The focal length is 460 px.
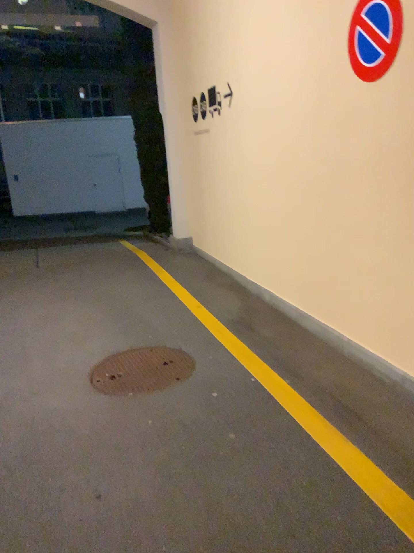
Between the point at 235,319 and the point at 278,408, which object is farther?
the point at 235,319

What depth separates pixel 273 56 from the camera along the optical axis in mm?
3705

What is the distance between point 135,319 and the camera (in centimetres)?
427

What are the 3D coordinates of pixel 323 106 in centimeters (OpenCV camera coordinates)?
(80, -112, 310)

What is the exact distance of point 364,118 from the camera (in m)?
2.70

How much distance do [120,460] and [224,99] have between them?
154 inches

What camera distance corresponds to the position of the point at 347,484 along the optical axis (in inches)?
79.4

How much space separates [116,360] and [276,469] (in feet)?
5.50

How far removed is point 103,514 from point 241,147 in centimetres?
365

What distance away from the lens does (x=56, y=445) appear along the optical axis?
2.46 m

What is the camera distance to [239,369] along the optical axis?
3166mm

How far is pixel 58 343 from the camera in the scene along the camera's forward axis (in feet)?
12.7

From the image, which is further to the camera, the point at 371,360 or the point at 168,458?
the point at 371,360

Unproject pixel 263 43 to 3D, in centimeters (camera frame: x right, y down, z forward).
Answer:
(48, -192, 386)

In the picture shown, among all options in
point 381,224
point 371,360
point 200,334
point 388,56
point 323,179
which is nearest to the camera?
point 388,56

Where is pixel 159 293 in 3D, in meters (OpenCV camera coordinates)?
(-0.51, 0.25, 4.96)

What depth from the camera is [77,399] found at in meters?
2.93

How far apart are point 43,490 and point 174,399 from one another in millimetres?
943

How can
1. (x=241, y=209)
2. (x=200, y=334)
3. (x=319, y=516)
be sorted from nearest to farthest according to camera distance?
(x=319, y=516)
(x=200, y=334)
(x=241, y=209)

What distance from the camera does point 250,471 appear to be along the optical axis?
2.15 metres

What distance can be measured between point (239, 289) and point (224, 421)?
250 cm

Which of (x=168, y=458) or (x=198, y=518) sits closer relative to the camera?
(x=198, y=518)

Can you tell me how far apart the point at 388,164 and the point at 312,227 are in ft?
3.30
